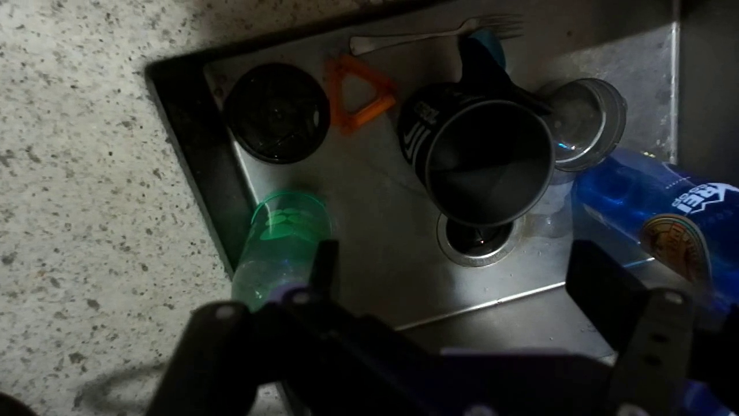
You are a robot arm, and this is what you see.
By my estimate, pixel (x=260, y=300) is 30 cm from the camera.
As the crow flies, the steel sink at (x=392, y=248) to pixel (x=79, y=377) is 35 cm.
The distance from the camera to pixel (x=544, y=344) is 51 cm.
The photo places pixel (x=287, y=123) at a depth of 46 cm.
The distance from the camera to the black mug at (x=491, y=164) is 40 cm.
Pixel (x=581, y=147) is at a depth of 50 cm.
